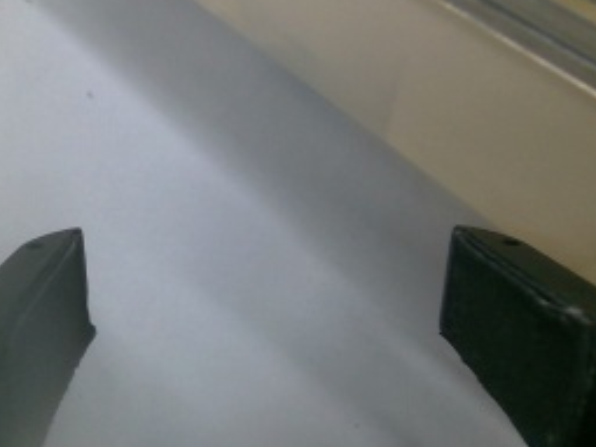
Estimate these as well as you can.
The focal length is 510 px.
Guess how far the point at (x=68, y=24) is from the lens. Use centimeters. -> 17.7
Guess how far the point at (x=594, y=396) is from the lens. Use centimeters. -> 7.2
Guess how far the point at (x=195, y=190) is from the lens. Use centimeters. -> 15.5
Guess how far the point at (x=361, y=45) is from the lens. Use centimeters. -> 12.6
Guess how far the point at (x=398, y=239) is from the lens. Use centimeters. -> 15.0
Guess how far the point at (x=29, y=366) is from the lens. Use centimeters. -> 6.7
